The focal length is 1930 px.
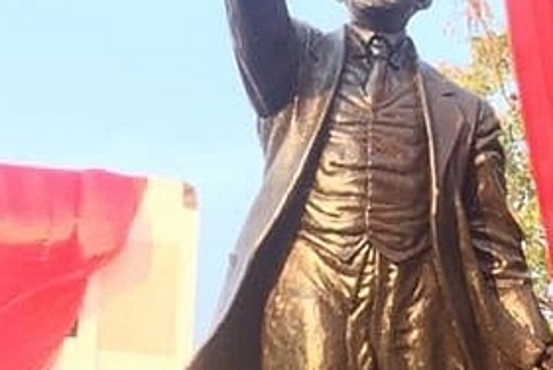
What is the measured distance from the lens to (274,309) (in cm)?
430

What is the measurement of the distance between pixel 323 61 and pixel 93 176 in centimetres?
1703

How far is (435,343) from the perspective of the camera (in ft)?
14.1

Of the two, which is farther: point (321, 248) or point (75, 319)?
point (75, 319)

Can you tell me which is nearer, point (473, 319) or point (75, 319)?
point (473, 319)

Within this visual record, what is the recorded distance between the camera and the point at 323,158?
4344 mm

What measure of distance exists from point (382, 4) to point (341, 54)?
0.15m

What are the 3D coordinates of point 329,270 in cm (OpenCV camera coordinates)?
(12, 19, 428)

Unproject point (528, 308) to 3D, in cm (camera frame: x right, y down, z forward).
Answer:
(57, 28, 434)

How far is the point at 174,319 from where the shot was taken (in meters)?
20.7

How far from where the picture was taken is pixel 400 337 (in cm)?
427

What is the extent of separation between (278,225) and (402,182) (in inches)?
11.7

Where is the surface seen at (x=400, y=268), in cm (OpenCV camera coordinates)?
(28, 19, 428)

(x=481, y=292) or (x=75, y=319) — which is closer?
(x=481, y=292)

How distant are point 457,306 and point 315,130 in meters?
0.51

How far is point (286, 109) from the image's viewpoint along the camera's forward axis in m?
4.41

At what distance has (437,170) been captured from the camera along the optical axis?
4.34 meters

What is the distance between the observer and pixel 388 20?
177 inches

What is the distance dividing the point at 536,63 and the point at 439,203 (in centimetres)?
42

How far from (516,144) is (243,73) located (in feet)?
31.7

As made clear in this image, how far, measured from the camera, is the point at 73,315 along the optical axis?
20.7 meters
